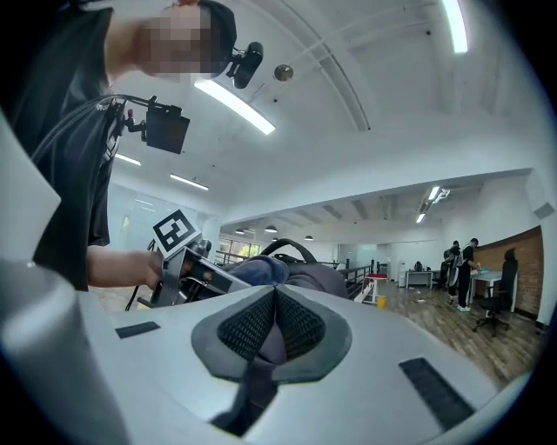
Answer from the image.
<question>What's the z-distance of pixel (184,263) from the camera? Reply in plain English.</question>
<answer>About 0.5 feet from the camera.</answer>
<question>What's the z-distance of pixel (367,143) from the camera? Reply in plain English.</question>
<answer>About 6.0 feet from the camera.</answer>
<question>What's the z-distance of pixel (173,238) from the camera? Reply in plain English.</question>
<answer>About 0.5 feet from the camera.</answer>
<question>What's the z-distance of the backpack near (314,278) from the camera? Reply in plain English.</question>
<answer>About 0.7 feet from the camera.</answer>
